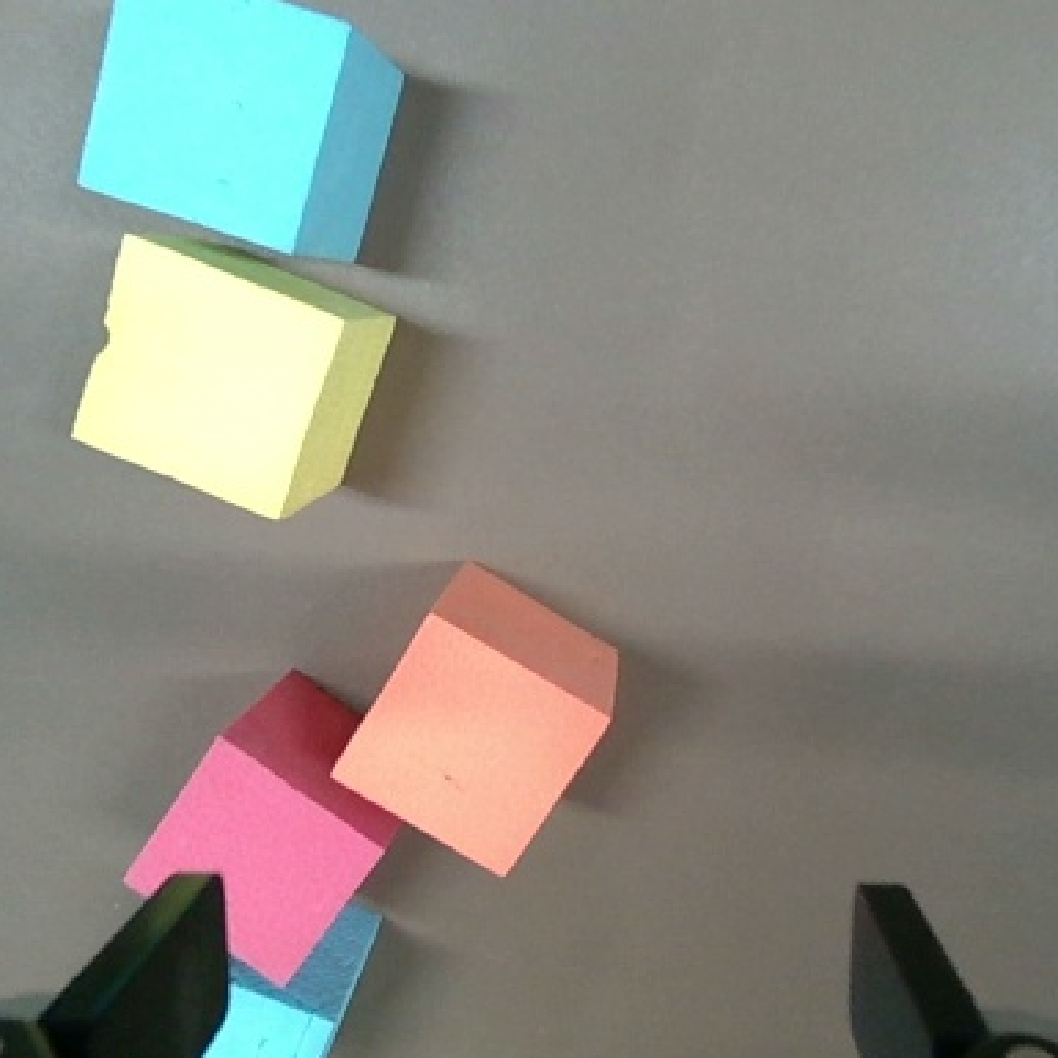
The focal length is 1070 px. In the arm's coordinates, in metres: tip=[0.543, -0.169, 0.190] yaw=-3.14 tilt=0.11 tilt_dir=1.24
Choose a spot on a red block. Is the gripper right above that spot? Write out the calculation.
Red block: at (262, 823)
Where the gripper would land: (597, 611)
Error right in the image ~ -0.098 m
Error up in the image ~ -0.050 m
Image right, in the arm's axes = (cos(yaw), sin(yaw)) = (cos(-3.14), sin(-3.14)) = (-1.000, -0.002)
Image up, in the arm's axes = (-sin(yaw), cos(yaw)) = (0.002, -1.000)
Move = error right * image right + error up * image up = -0.098 * (-1.000, -0.002) + (-0.050) * (0.002, -1.000) = (0.098, 0.050) m
Goal = tip + move = (0.543, -0.169) + (0.098, 0.050) = (0.641, -0.119) m
Distance to move = sqrt(0.098**2 + 0.050**2) = 0.110 m
Lined up (within 0.02 m)? 0.110 >= 0.02, so no
